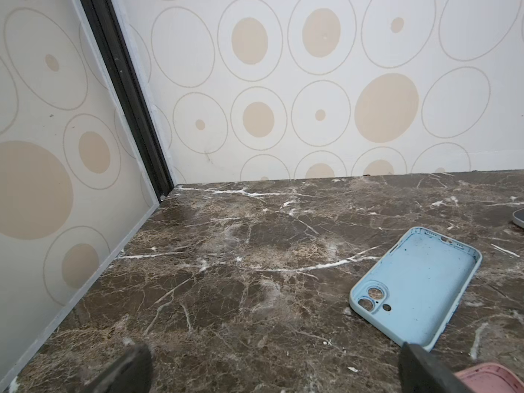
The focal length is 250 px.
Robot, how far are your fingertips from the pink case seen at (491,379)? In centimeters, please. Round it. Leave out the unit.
19
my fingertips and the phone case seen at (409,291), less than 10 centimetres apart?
No.
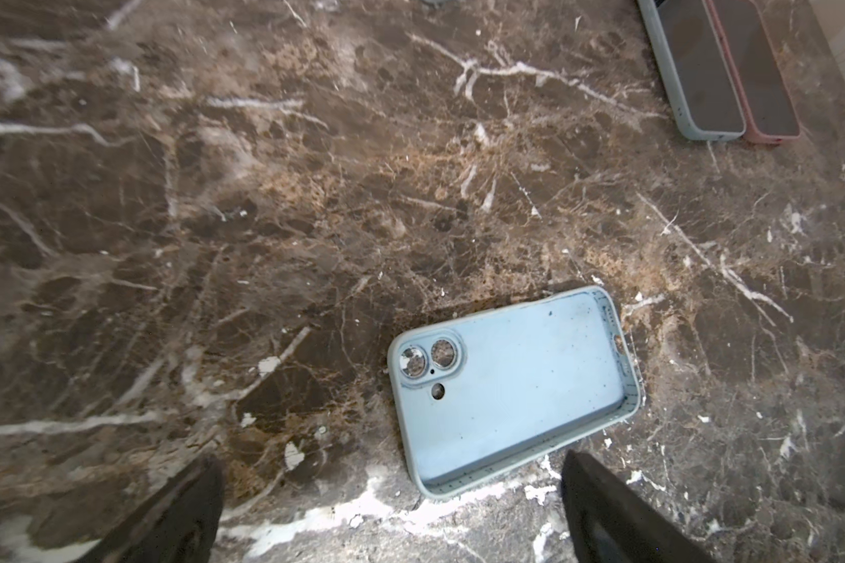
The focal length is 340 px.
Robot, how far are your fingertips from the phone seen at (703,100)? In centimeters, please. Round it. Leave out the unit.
38
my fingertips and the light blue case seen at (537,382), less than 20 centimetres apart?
Yes.
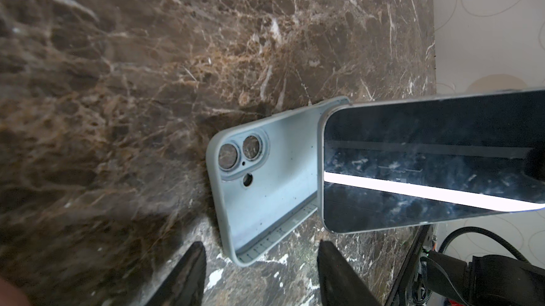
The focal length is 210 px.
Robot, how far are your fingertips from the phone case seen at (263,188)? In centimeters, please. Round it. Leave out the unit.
5
